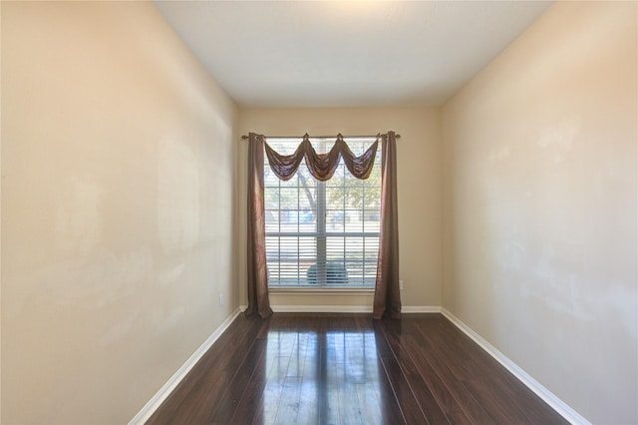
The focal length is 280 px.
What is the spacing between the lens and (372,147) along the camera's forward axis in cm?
348

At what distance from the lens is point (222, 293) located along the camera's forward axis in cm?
301

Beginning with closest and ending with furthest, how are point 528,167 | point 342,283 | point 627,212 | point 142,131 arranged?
point 627,212 < point 142,131 < point 528,167 < point 342,283

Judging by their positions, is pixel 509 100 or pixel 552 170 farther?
pixel 509 100

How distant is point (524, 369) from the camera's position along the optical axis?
82.2 inches

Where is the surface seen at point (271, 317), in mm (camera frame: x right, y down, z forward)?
(-582, 1294, 3402)

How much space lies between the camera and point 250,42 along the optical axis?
220 centimetres

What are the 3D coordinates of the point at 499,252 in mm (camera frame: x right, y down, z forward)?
(1582, 353, 2418)

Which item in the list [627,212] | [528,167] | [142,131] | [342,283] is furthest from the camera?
[342,283]

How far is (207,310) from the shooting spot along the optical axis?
264 centimetres

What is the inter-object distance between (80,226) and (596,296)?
2.70 metres

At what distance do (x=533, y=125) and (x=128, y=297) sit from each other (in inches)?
114

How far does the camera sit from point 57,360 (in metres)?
1.17

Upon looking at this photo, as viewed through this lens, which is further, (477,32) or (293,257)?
(293,257)

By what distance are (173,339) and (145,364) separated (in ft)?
1.09

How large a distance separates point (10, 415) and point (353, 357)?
210cm

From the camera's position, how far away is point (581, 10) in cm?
163

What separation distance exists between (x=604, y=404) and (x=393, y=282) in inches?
79.9

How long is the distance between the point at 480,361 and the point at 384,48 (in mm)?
2769

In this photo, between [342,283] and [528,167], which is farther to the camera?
[342,283]

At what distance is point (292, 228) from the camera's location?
3.63m

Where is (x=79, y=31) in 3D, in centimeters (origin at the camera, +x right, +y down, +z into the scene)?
(-112, -84, 129)

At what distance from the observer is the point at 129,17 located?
161 centimetres
